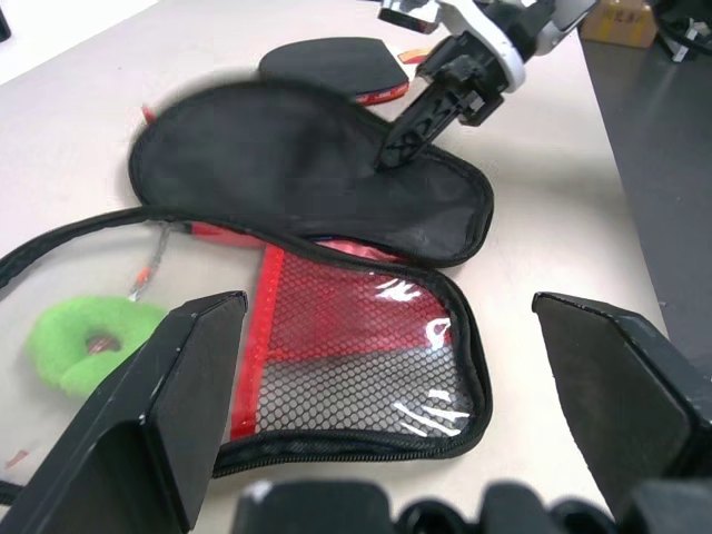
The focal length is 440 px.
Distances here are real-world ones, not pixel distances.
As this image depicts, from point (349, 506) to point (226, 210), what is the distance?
0.897 feet

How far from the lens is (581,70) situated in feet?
1.621

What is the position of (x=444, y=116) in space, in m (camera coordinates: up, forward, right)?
(0.106, 0.302, 0.061)

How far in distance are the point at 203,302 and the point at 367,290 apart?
6.66 inches

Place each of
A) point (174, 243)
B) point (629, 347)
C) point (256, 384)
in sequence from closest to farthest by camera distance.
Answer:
point (629, 347), point (256, 384), point (174, 243)

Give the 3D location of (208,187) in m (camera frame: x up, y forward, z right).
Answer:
(0.059, 0.313, -0.105)

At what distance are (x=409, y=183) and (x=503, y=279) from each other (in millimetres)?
100

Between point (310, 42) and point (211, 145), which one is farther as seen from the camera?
point (310, 42)

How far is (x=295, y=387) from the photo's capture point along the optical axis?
212 mm

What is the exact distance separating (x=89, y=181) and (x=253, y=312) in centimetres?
21.2

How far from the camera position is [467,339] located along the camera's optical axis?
0.767 ft

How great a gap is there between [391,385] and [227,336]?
0.138 m

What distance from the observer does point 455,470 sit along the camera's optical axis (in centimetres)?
20.0

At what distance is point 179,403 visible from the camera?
0.066 metres

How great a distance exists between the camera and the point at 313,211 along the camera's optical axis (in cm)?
29.7

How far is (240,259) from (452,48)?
193mm

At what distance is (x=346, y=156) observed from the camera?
1.146 feet

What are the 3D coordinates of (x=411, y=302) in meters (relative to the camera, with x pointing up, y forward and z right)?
(-0.018, 0.253, 0.032)

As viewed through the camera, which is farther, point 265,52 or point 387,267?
point 265,52

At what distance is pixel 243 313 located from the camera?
4.16 inches

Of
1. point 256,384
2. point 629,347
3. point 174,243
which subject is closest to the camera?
point 629,347

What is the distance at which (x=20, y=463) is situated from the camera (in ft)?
0.631

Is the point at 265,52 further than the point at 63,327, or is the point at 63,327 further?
the point at 265,52
